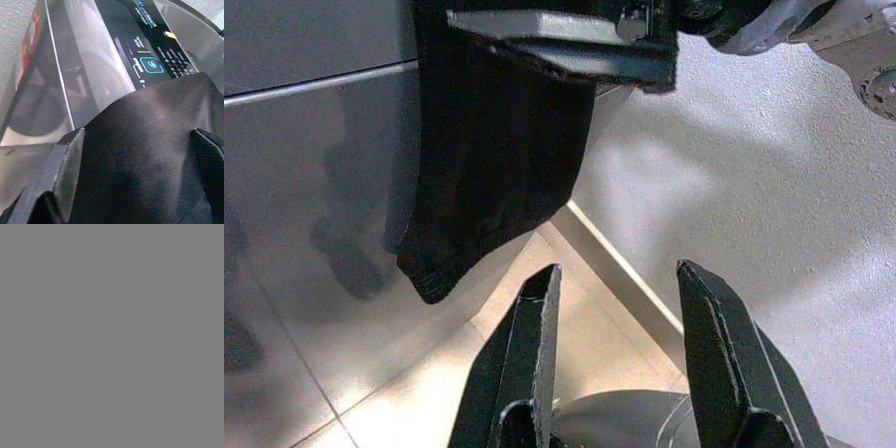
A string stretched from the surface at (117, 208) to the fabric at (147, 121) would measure 5.0 cm.
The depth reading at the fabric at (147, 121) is 10.9 cm.
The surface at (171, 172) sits 9.5 cm from the camera.
